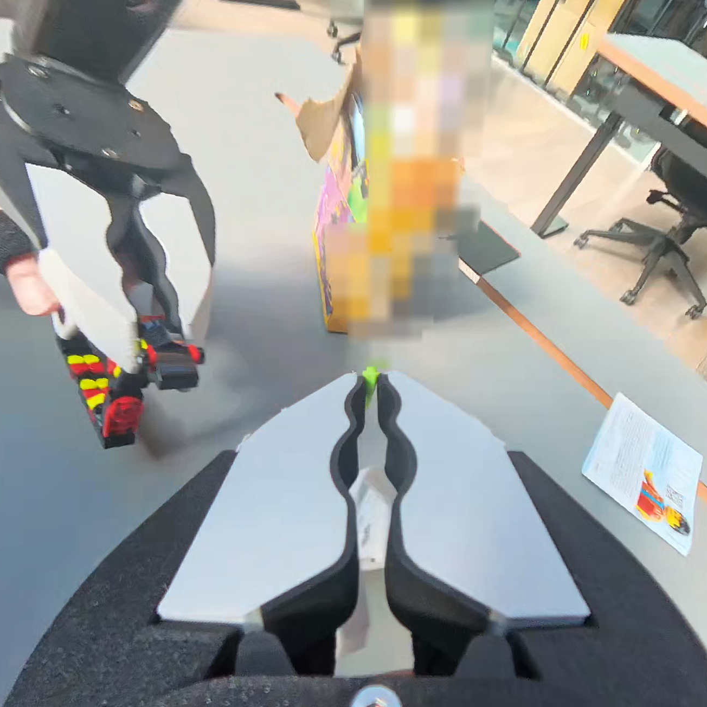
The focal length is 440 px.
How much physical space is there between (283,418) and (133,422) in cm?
16.8

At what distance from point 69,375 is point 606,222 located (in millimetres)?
2849

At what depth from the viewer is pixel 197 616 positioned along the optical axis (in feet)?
0.19

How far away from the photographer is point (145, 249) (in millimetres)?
227

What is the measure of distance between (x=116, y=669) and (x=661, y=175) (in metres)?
2.35

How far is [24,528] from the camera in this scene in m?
0.23

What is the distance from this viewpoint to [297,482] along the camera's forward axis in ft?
0.27

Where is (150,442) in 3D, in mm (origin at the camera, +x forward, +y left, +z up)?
(279, 129, -61)

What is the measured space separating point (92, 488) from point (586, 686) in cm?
27.4

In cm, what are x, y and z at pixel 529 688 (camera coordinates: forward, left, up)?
(4.6, -2.1, -4.0)

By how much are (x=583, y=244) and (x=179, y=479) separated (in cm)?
234.0

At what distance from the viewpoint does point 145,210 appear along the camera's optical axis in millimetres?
225

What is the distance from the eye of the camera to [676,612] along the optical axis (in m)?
0.06

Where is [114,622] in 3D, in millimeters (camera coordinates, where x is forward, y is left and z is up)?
(58, 34, -39)

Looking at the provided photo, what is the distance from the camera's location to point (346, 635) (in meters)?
0.23

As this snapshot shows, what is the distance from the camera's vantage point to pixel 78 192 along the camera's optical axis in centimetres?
20.8

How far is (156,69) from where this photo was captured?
23.02 inches
